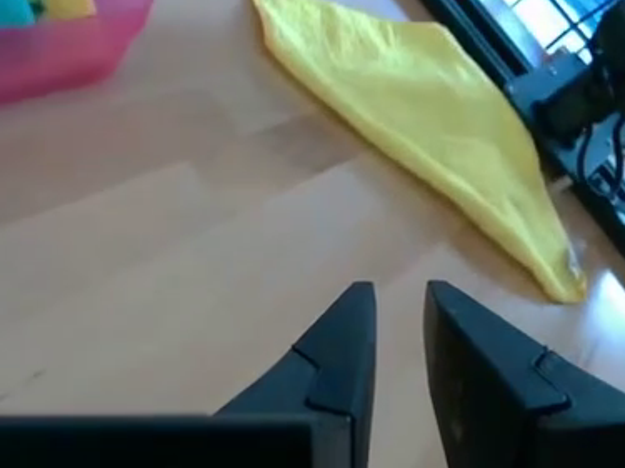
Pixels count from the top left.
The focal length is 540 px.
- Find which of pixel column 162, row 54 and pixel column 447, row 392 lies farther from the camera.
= pixel column 162, row 54
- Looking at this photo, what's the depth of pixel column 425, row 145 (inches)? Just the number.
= 17.9
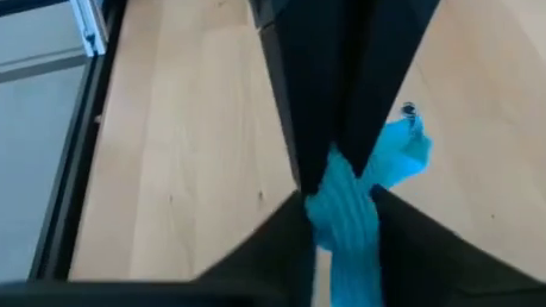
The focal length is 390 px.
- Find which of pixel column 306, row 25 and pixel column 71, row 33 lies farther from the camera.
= pixel column 71, row 33
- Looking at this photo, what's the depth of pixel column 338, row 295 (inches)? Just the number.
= 3.5
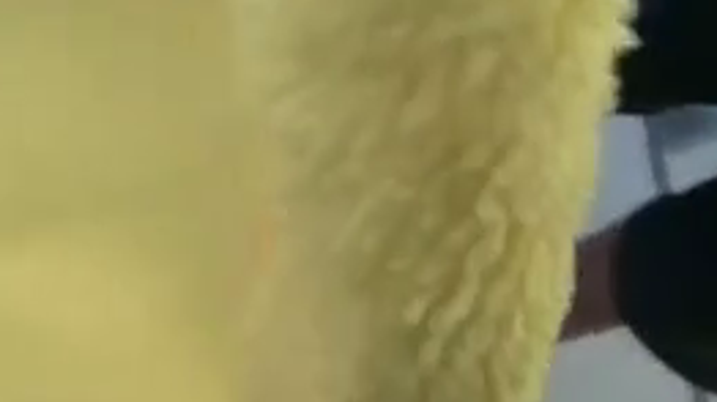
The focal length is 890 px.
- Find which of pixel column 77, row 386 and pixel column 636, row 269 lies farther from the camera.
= pixel column 636, row 269
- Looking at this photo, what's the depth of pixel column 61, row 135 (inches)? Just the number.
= 10.5
